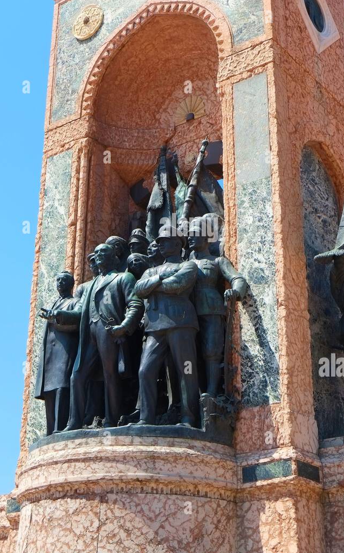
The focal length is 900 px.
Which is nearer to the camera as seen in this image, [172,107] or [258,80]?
[258,80]

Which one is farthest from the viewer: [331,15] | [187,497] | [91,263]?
[331,15]

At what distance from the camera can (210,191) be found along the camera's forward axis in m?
10.2

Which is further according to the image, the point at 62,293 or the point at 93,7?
the point at 93,7

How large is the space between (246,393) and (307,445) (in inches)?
28.6

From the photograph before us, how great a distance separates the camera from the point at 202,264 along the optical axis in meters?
8.81

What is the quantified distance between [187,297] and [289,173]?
1765 millimetres

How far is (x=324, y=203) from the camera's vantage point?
10.0 m

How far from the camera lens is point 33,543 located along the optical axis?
797 cm

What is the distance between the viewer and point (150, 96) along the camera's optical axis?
11708 millimetres

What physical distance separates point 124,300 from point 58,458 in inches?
65.6

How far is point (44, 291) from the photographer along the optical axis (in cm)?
1048

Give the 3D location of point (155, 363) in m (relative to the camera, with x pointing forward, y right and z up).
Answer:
(8.32, -0.16, -0.80)

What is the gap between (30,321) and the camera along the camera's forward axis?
415 inches

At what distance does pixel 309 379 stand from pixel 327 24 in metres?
4.86

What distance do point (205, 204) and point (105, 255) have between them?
155 cm

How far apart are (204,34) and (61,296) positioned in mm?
3812

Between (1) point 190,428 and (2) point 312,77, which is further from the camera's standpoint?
(2) point 312,77

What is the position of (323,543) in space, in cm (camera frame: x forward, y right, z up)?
(799, 134, -235)

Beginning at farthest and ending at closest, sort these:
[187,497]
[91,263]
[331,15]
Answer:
[331,15] → [91,263] → [187,497]

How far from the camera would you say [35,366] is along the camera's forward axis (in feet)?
33.4

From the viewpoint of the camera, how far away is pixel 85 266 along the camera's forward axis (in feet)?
33.8

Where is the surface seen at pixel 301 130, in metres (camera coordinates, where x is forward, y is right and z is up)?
(9.67, 1.39, 1.57)
